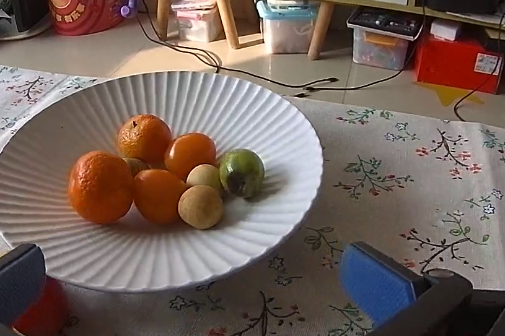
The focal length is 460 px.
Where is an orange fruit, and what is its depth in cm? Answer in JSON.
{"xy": [98, 192], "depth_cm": 25.1}
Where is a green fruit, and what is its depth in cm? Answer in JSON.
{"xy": [243, 169], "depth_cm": 25.9}
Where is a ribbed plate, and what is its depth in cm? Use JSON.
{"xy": [132, 254], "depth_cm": 24.2}
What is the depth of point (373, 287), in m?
0.11
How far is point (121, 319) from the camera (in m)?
0.23
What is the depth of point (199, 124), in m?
0.34
